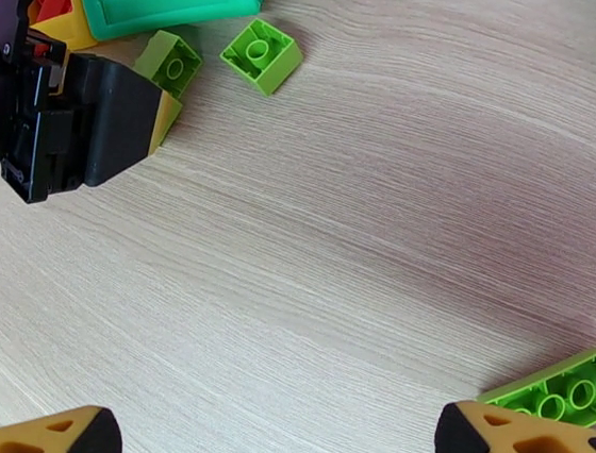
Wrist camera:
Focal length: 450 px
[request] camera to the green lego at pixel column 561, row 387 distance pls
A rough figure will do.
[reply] roughly 16 cm
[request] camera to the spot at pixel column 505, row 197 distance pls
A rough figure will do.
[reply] roughly 20 cm
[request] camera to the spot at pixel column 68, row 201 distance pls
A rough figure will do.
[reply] roughly 28 cm
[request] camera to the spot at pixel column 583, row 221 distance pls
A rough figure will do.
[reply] roughly 18 cm
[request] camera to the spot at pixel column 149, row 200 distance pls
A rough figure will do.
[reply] roughly 26 cm
